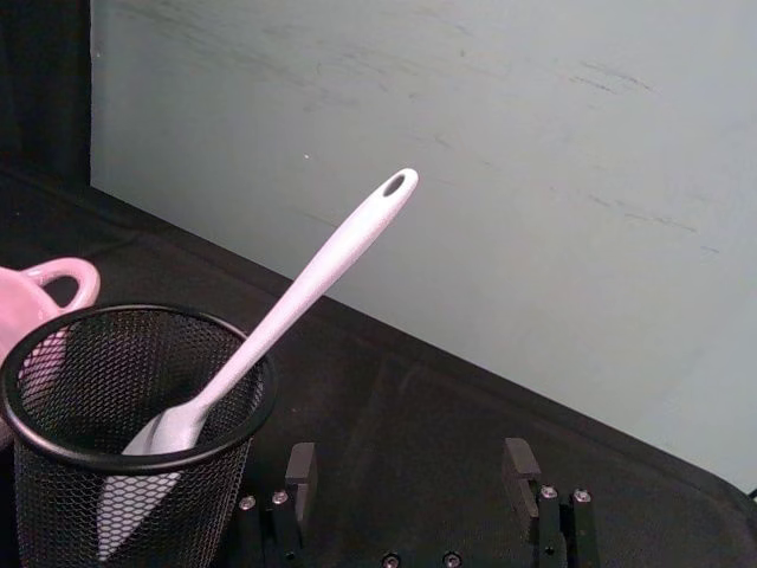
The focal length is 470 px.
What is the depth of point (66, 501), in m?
0.141
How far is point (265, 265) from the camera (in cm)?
82.6
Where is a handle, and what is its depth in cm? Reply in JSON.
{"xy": [374, 213], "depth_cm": 17.4}
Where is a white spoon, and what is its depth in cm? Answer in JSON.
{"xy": [172, 432], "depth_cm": 17.8}
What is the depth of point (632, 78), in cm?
56.9
